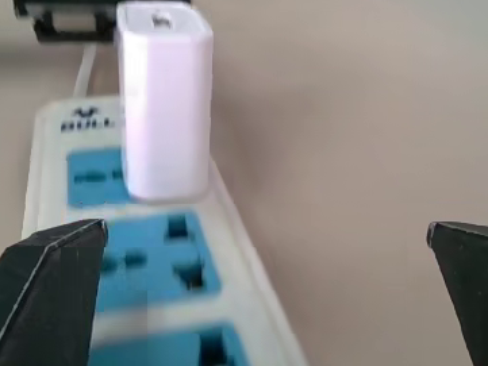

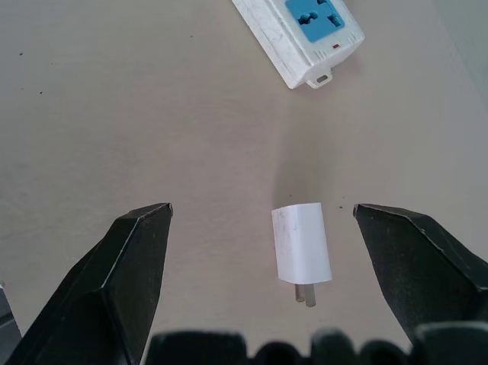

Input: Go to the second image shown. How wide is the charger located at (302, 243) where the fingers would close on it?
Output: 34 mm.
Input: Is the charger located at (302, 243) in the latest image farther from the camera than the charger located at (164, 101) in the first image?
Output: Yes.
